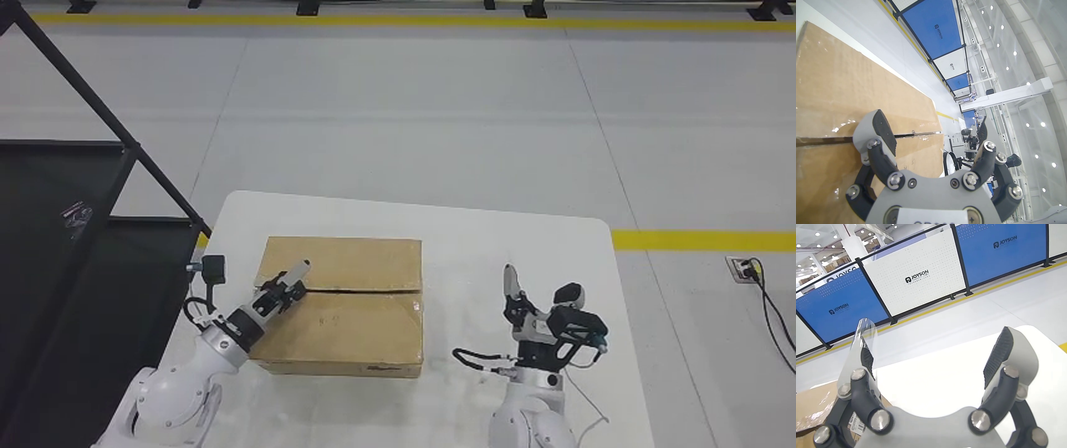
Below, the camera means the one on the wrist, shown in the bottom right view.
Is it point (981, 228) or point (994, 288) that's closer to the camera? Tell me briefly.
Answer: Point (981, 228) is closer to the camera.
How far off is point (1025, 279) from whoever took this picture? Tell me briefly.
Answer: Around 201 centimeters.
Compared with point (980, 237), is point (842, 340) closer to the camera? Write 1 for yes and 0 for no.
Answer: 0
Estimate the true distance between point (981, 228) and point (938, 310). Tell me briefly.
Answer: That's roughly 144 centimeters.
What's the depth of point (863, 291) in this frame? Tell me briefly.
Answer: 208 centimeters, roughly.
